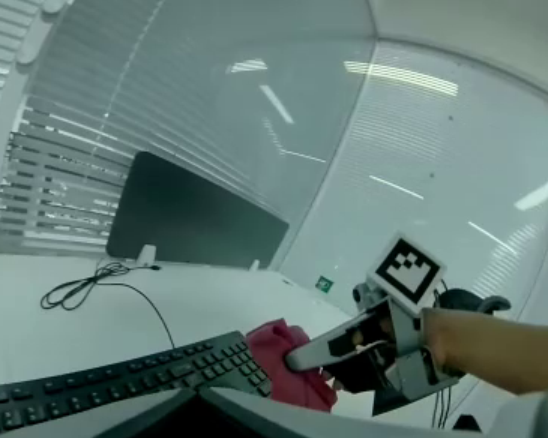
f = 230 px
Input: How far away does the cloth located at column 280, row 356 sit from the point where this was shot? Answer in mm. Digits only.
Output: 232
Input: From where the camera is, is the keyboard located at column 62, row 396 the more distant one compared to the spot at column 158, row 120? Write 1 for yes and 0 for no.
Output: 0
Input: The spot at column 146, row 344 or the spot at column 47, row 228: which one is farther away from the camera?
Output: spot at column 47, row 228
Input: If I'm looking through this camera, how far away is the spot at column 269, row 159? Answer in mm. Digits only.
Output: 849
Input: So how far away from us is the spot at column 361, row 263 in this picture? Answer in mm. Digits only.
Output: 1150
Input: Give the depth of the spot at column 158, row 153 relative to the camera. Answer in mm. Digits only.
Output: 474
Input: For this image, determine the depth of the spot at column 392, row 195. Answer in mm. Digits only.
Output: 1175
